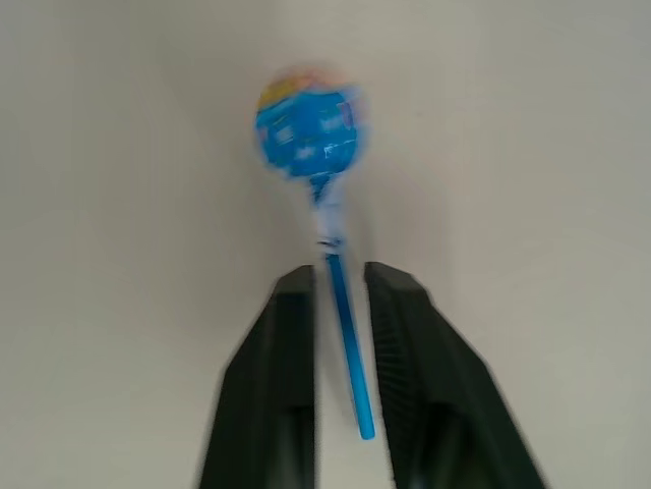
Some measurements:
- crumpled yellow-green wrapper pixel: not found
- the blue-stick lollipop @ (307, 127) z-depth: 8 cm
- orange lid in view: no
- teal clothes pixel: not in the image
